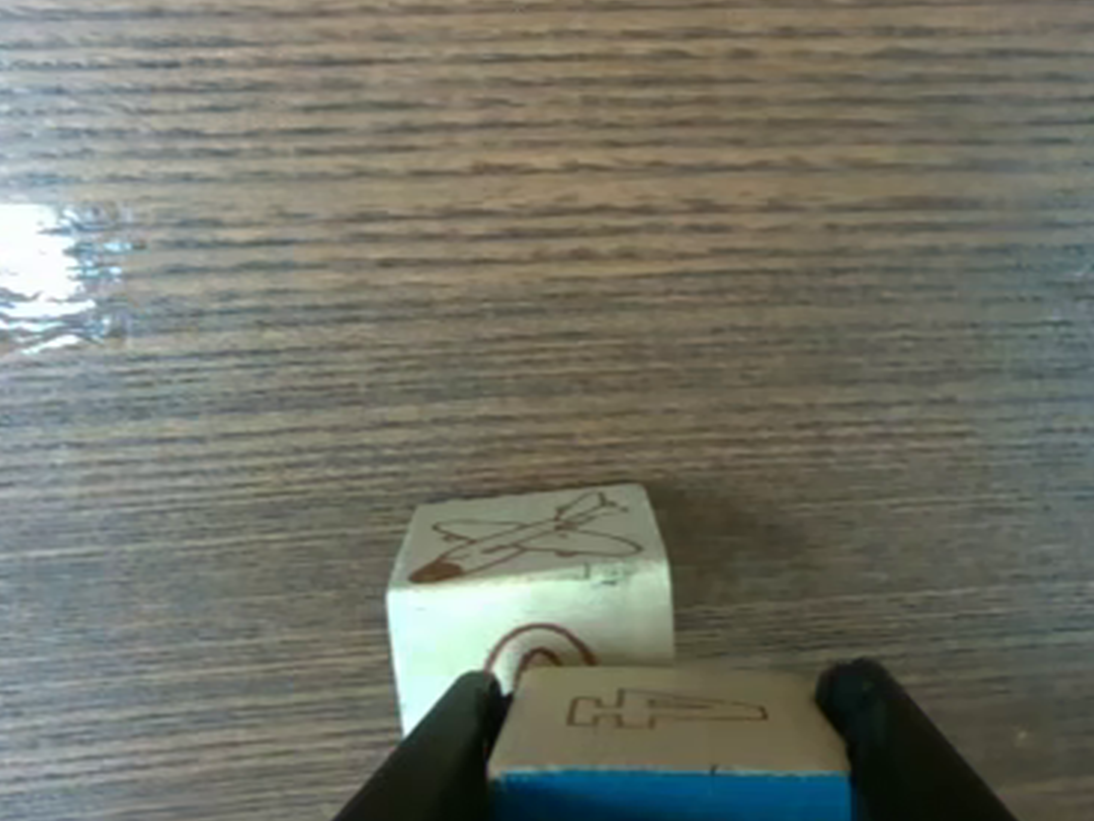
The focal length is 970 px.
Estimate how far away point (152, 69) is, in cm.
11.6
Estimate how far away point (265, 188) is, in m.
0.12
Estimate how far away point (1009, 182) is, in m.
0.13
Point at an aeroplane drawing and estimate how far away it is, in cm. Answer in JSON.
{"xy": [490, 540], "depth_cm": 11.3}
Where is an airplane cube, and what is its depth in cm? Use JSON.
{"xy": [532, 585], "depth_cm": 10.2}
